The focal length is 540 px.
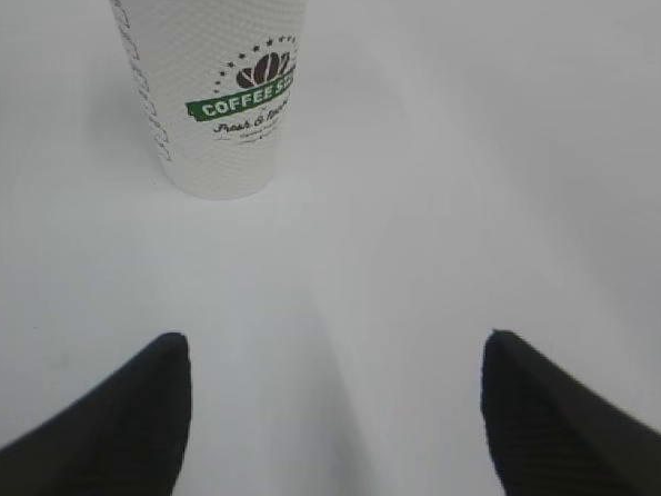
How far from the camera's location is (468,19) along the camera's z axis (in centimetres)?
41.3

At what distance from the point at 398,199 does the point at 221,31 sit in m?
0.127

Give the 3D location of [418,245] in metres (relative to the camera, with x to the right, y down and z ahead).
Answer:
(0.041, -0.001, 0.258)

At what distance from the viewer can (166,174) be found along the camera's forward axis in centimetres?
26.5

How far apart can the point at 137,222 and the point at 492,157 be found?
0.193 meters

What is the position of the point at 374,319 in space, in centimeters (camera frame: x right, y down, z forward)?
(1.9, 3.0, 22.9)

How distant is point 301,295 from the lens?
0.233 meters

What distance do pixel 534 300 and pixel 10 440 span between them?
20.8 cm

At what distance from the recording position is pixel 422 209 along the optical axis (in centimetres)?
27.5

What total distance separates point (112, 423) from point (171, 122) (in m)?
0.163

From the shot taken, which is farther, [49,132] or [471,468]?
[49,132]

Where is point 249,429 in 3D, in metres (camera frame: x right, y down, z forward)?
(-0.028, 0.063, 0.194)

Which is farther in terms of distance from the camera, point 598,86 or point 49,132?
point 598,86

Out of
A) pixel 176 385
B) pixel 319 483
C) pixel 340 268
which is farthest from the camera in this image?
pixel 340 268

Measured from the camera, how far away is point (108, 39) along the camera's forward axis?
0.340 m

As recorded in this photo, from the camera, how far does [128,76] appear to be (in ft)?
1.041

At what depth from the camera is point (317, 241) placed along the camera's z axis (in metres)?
0.253

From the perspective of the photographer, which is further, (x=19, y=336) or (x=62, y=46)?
(x=62, y=46)

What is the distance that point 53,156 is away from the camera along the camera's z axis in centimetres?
26.9

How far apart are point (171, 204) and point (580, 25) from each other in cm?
35.3

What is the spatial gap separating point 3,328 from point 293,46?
0.509 ft

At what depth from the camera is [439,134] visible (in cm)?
31.7

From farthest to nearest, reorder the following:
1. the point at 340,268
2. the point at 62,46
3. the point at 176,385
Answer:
the point at 62,46
the point at 340,268
the point at 176,385
